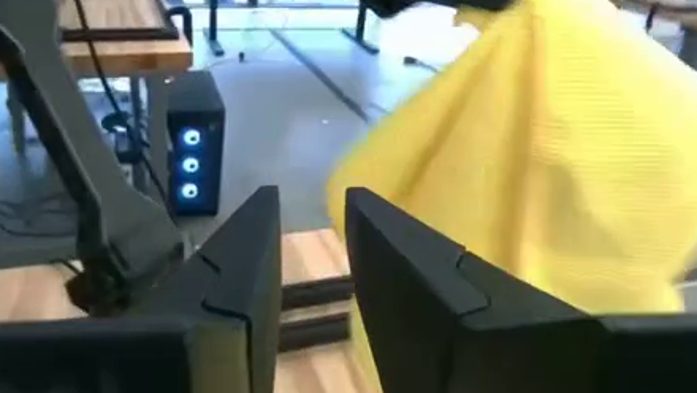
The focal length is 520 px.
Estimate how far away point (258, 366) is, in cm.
6.8
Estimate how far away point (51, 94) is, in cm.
43.1
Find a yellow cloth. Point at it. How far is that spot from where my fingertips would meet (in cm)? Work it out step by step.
Where the fingertips would meet: at (325, 210), depth ~ 10.9 cm
Yellow cloth: at (569, 152), depth ~ 16.0 cm
Ahead = object depth - fingertip depth = 16.0 - 10.9 = 5.1 cm
Right of the fingertips ~ 8.1 cm
Down from the fingertips ~ -0.9 cm
Straight-line distance = sqrt(ahead**2 + right**2 + down**2) = sqrt(5.1**2 + 8.1**2 + (-0.9)**2) = 9.6 cm
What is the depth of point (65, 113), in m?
0.435
